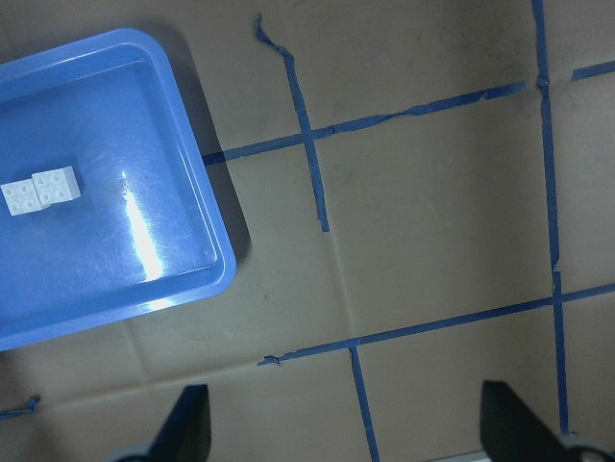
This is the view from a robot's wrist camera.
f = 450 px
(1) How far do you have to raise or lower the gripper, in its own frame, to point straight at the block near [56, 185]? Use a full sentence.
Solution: The gripper's vertical error to the block near [56, 185], expressed in its own frame, is 0.071 metres up.
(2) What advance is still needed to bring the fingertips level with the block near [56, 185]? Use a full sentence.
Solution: The along-axis distance from the fingertips to the block near [56, 185] works out to 0.287 metres.
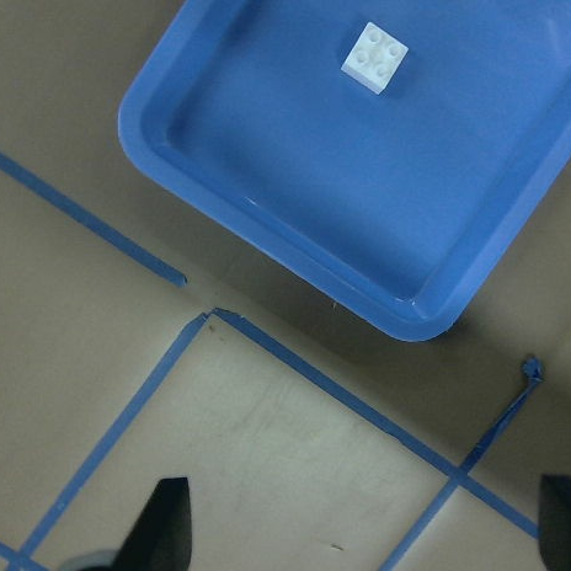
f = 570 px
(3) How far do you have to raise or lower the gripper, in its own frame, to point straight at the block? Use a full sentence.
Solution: The gripper's vertical error to the block, expressed in its own frame, is 0.176 metres up.
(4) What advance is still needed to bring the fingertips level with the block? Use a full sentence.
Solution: The along-axis distance from the fingertips to the block works out to 0.243 metres.
